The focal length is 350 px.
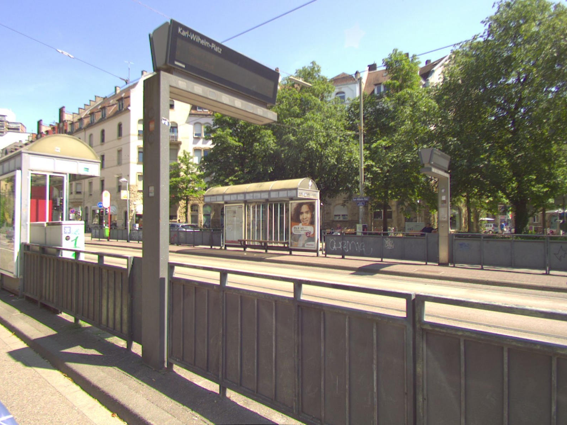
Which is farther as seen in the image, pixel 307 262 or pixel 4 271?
pixel 307 262

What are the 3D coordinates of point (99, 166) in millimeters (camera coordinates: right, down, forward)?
(-3781, -913, 6979)

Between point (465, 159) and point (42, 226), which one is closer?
point (42, 226)

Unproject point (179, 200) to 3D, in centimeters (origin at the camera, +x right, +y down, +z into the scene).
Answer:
(-1243, -136, 4139)

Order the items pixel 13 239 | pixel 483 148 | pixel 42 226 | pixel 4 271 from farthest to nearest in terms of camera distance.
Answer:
pixel 483 148 > pixel 4 271 > pixel 13 239 > pixel 42 226

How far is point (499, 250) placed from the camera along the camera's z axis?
10045mm

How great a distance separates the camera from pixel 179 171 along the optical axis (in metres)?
40.6

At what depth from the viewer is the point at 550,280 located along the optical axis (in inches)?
327

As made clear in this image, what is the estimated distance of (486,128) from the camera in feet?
56.9

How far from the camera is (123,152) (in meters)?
43.5

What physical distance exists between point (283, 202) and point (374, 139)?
1395 cm

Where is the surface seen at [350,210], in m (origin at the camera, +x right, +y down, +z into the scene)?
(8.04, -0.25, 43.45)

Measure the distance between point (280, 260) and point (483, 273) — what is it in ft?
19.4

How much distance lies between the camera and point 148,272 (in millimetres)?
9966

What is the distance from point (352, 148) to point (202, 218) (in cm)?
2684

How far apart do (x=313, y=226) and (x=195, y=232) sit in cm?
729

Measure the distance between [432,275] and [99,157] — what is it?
8.26 meters

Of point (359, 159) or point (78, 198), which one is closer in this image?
point (359, 159)

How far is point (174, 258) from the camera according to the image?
14.5m

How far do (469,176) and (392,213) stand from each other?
2887cm

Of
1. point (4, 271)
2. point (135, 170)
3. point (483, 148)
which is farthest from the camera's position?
point (135, 170)

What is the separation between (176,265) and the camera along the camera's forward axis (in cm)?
1197

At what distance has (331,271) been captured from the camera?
10489mm
